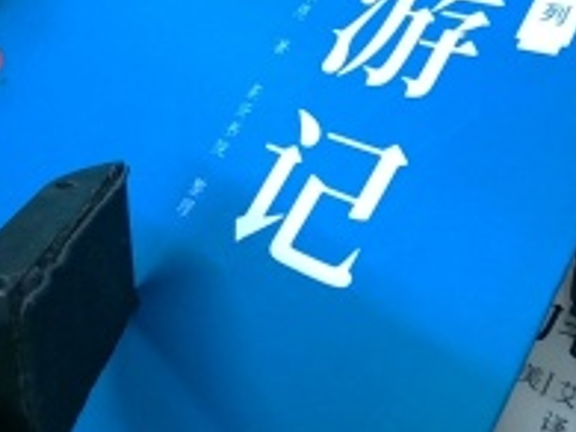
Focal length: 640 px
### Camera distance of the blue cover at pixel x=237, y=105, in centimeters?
10

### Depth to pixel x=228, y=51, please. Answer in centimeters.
10

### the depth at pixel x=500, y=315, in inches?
3

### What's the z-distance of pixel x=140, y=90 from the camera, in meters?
0.11

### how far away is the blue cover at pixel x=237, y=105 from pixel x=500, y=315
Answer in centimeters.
5

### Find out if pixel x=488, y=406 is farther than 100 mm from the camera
No

